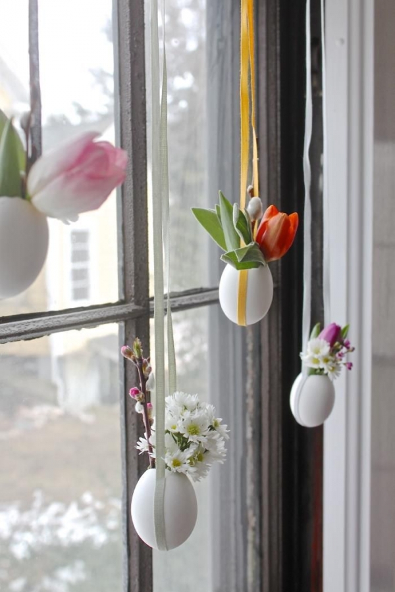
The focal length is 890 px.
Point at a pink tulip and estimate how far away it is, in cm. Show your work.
Location: (76, 176)
Edge pixels: (31, 201), (124, 150)
Size in the image = sqrt((124 - 31)^2 + (201 - 150)^2) = 106 px
Real size: about 5.8 cm
Depth = focal length * real size / size in the image = 890 * 5.8 / 106 = 48.7 cm
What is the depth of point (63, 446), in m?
0.751
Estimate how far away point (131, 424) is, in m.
0.785
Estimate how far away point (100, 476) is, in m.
0.792
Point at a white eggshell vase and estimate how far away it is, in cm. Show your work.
Location: (171, 508)
Edge pixels: (155, 469), (169, 549)
Size in the image = sqrt((169 - 155)^2 + (549 - 469)^2) = 81 px
Real size: about 5.3 cm
Depth = focal length * real size / size in the image = 890 * 5.3 / 81 = 58.2 cm
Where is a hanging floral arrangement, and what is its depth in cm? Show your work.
Location: (180, 453)
Edge pixels: (137, 339), (176, 546)
Size in the image = sqrt((176 - 137)^2 + (546 - 339)^2) = 211 px
Real size: about 14.1 cm
Depth = focal length * real size / size in the image = 890 * 14.1 / 211 = 59.5 cm
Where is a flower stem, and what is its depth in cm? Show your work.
Location: (145, 410)
Edge pixels: (140, 357), (152, 468)
Size in the image = sqrt((152 - 140)^2 + (468 - 357)^2) = 112 px
Real size: about 7.7 cm
Depth = focal length * real size / size in the image = 890 * 7.7 / 112 = 61.2 cm
